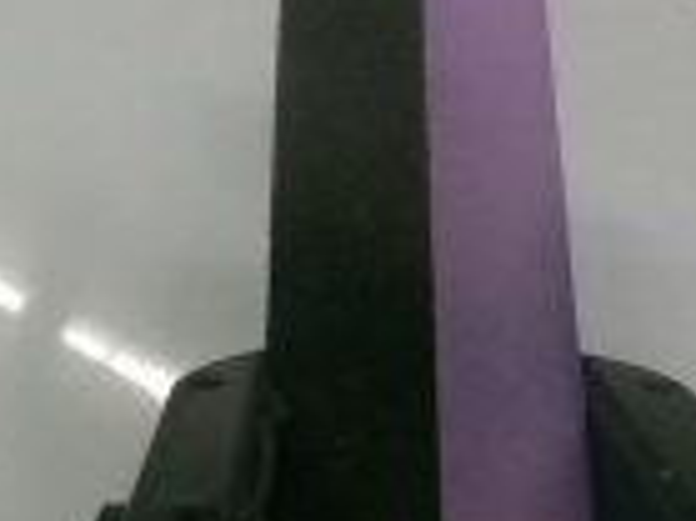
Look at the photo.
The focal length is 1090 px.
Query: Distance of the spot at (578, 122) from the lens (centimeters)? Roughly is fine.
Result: Approximately 19 cm
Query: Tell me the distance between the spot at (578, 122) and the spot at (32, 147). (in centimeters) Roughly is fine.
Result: Approximately 9 cm
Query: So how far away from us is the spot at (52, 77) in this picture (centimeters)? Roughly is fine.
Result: Approximately 19 cm
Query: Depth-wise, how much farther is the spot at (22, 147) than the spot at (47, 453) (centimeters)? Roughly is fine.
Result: Approximately 3 cm
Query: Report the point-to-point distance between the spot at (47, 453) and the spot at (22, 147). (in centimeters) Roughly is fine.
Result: Approximately 6 cm
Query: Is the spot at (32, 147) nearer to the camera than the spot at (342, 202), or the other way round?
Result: The spot at (342, 202)
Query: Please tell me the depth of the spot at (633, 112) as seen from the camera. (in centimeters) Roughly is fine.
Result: Approximately 19 cm
